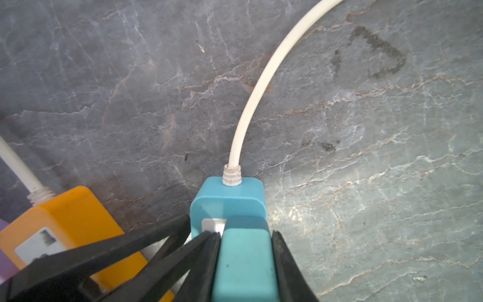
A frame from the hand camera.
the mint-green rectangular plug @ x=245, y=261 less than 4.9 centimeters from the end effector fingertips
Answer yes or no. Yes
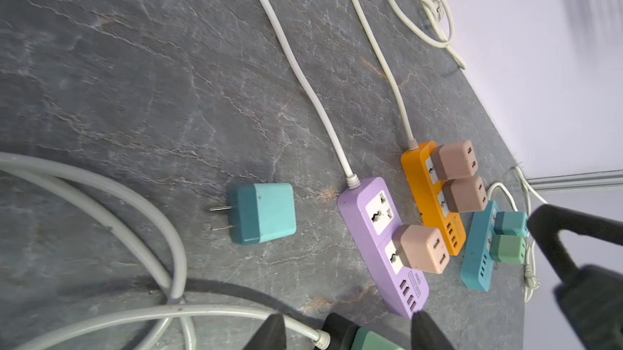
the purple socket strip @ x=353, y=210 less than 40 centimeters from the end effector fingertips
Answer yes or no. Yes
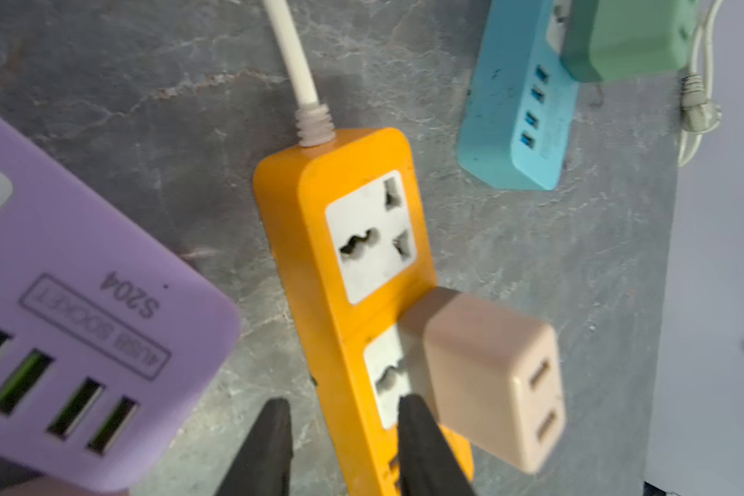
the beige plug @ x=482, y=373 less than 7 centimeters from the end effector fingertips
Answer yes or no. Yes
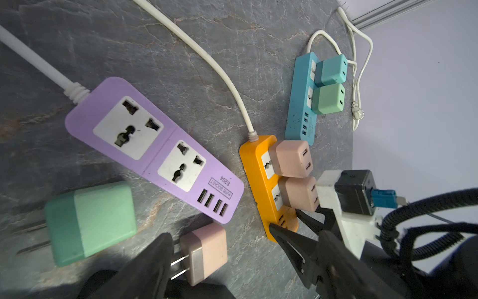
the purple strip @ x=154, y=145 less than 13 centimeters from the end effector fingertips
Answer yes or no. Yes
